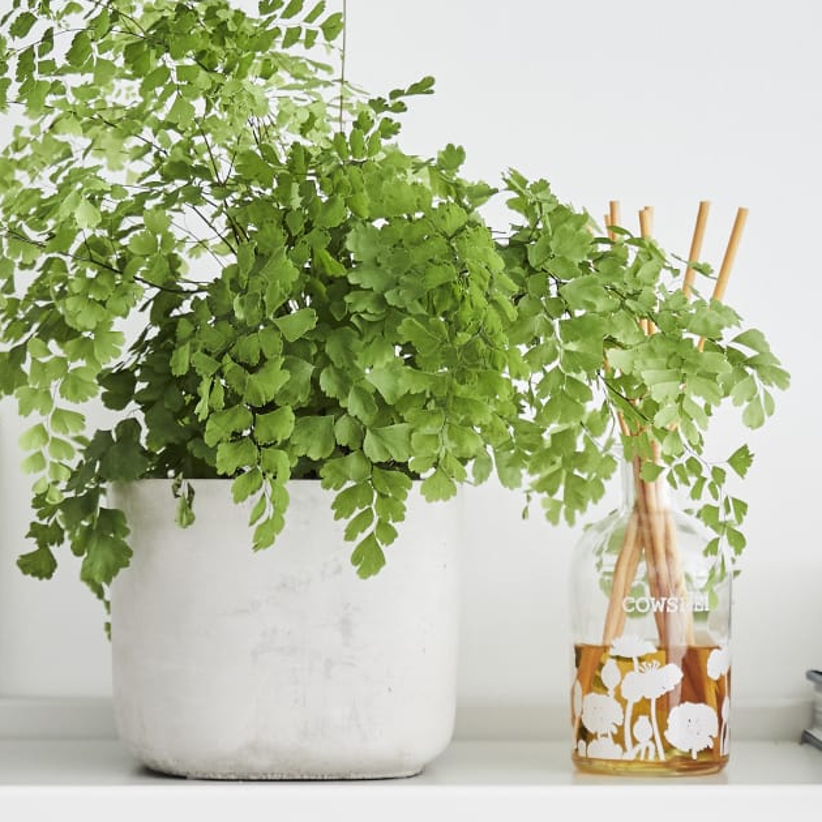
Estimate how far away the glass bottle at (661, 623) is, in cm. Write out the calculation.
Opposite edges: (633, 472), (629, 775)
Physical span ≈ 12.8 cm
Span in the image = √((633 − 629)² + (775 − 472)²) = 303 px
Focal length ≈ 3240 px
Depth = focal length × physical span / span in the image = 3240 × 12.8 / 303 = 136.9 cm
